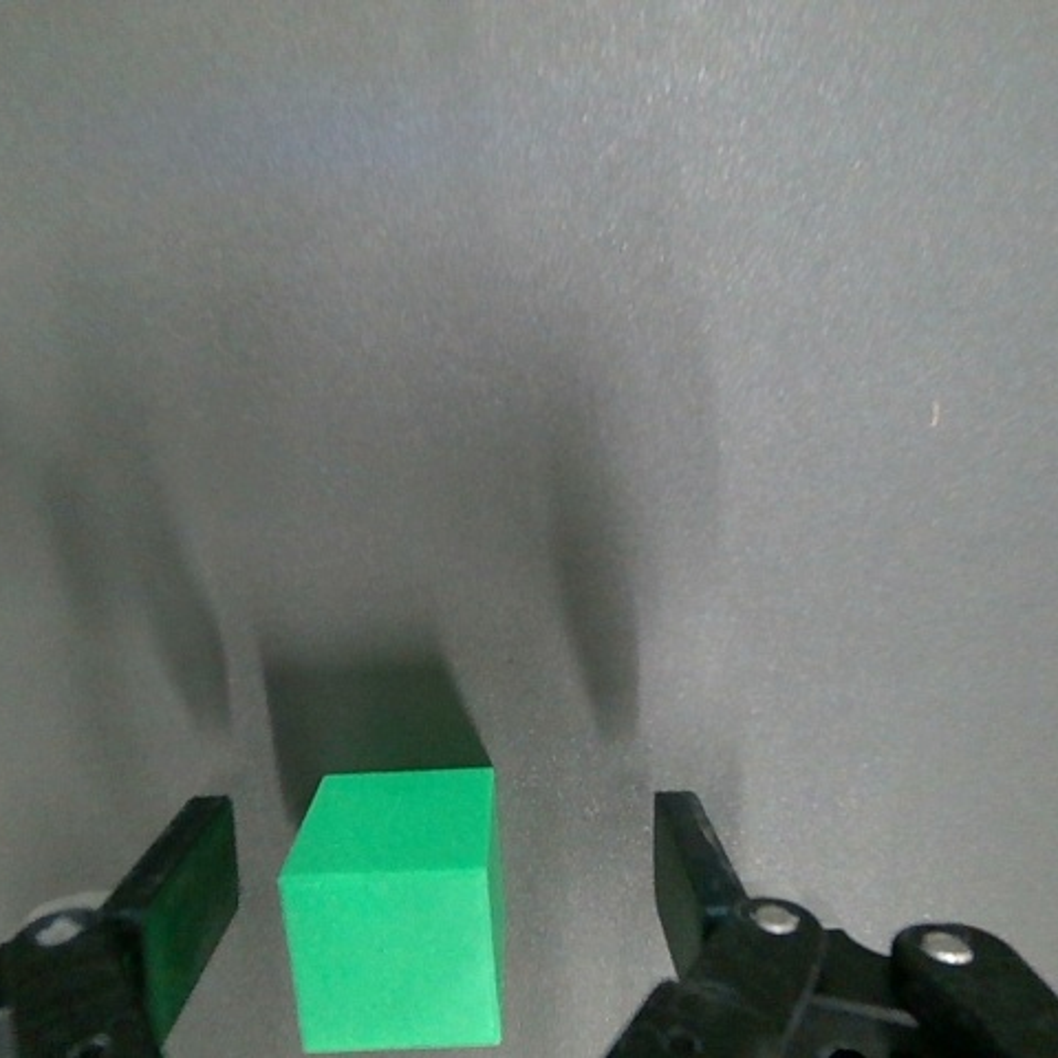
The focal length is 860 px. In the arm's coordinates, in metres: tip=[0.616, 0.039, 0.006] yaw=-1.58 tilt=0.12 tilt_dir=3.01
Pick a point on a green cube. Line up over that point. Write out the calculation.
Green cube: pixel (393, 871)
Where the gripper would land: (447, 861)
Gap right in the image ≈ -0.006 m
Gap up in the image ≈ 0.015 m
Image right, in the arm's axes = (cos(yaw), sin(yaw)) = (cos(-1.58), sin(-1.58)) = (-0.009, -1.000)
Image up, in the arm's axes = (-sin(yaw), cos(yaw)) = (1.000, -0.009)
Move = gap right * image right + gap up * image up = -0.006 * (-0.009, -1.000) + 0.015 * (1.000, -0.009) = (0.015, 0.006) m
New position = tip + move = (0.616, 0.039) + (0.015, 0.006) = (0.631, 0.045) m
Length of the move = sqrt(0.015^2 + 0.006^2) = 0.016 m
Lined up to begin with (within 0.02 m)? 0.016 < 0.02, so yes
